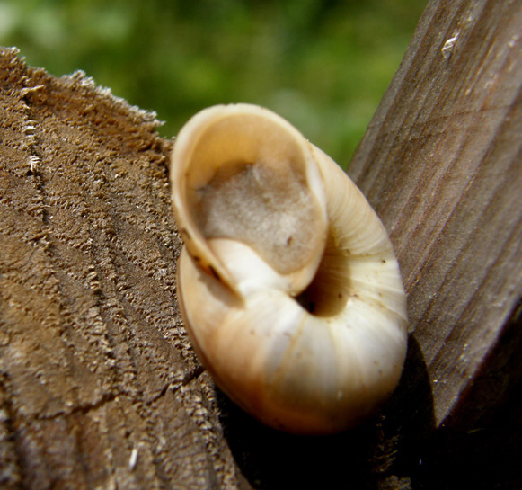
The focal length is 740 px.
the empty snail shell at (283, 274) measured length	18 millimeters
the empty snail shell at (283, 274) width across	11 millimeters
depth to the empty snail shell at (283, 274)	38 millimeters
